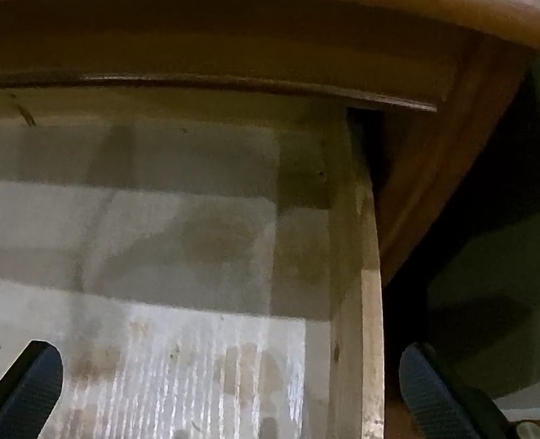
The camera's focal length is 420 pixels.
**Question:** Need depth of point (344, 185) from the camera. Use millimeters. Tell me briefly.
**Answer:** Estimated at 252 millimetres.

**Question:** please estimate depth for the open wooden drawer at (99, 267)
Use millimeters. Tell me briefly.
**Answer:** Looks like 260 millimetres.

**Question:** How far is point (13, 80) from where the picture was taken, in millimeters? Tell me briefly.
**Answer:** Point (13, 80) sits about 153 millimetres away.

